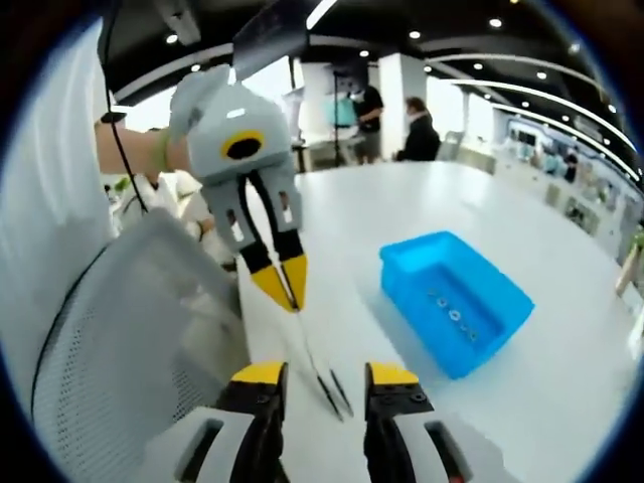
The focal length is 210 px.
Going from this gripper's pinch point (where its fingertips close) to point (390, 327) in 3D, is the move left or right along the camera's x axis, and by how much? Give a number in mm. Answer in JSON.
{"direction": "right", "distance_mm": 67}

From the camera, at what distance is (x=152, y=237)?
189mm

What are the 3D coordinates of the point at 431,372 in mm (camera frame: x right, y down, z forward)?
(101, 110, 163)

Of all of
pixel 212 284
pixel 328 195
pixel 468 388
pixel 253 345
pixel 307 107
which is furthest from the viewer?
pixel 307 107

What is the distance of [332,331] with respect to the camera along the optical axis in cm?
21.7

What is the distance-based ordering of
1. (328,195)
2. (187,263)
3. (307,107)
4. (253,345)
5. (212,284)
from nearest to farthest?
(253,345), (187,263), (212,284), (328,195), (307,107)

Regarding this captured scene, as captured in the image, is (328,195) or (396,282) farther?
(328,195)

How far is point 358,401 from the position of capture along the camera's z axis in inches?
5.98

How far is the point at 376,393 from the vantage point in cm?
7.0

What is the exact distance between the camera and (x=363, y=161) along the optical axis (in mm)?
2338

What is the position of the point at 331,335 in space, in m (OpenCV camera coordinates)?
(0.007, 0.081, 0.212)

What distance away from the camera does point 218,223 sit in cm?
15.7

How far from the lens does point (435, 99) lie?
323.3cm

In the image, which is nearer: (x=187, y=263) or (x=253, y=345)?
(x=253, y=345)

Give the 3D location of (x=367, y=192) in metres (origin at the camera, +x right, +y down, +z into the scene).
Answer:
(0.115, -0.173, 0.542)

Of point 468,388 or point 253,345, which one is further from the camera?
point 253,345

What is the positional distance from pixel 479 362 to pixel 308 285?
21.8 centimetres

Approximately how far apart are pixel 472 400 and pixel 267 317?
0.240 metres

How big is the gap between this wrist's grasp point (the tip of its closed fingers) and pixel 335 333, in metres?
0.091

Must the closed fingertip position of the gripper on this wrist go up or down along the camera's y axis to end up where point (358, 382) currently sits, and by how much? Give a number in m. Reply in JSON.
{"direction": "down", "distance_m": 0.051}

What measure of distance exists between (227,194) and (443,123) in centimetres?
539.3

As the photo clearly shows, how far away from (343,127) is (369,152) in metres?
0.684

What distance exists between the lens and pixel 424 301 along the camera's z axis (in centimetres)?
17.2

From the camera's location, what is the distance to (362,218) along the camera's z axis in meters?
0.420

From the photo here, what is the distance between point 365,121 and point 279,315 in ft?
7.898

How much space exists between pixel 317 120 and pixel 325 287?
4127 mm

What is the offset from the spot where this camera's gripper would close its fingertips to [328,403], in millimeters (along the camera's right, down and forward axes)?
(-1, 64, 28)
